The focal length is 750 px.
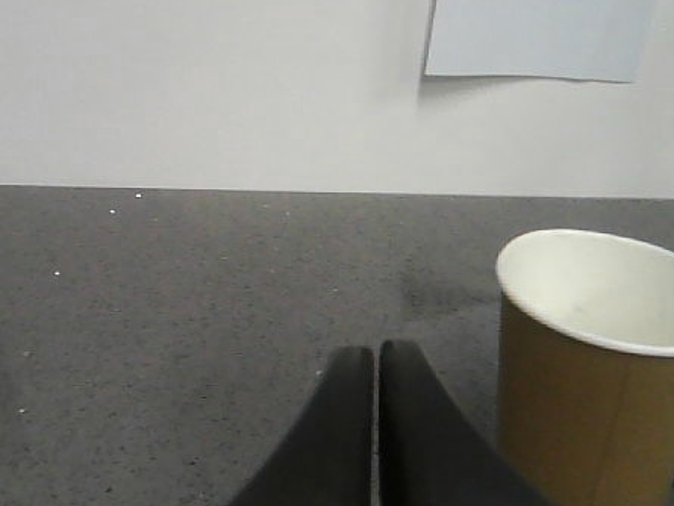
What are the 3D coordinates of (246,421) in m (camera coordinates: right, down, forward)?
(-0.046, 0.086, 0.395)

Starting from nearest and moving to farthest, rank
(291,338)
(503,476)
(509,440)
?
(503,476) < (509,440) < (291,338)

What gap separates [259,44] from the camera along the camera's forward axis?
620 millimetres

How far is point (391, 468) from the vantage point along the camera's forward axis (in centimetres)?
9.4

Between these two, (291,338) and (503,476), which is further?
(291,338)

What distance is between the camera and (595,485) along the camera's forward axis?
0.901 ft

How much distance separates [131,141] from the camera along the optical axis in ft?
2.125

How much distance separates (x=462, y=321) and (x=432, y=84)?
0.248 metres

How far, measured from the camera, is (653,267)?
308mm

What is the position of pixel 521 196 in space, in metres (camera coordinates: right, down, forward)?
(0.176, -0.054, 0.704)

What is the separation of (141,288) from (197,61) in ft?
0.702

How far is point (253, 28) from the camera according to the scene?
0.614m

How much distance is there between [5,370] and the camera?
42.5 centimetres

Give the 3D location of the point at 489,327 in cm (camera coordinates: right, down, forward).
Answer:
(10.0, 4.9, 48.8)

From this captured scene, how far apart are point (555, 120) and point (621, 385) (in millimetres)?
469

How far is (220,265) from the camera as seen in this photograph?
546 mm

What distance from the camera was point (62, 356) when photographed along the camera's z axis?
1.441ft

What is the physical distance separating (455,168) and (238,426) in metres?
0.375

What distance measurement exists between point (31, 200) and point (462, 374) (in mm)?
395

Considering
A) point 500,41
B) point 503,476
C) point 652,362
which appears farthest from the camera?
point 500,41

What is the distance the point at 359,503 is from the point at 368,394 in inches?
0.91

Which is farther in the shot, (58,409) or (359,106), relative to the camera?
(359,106)
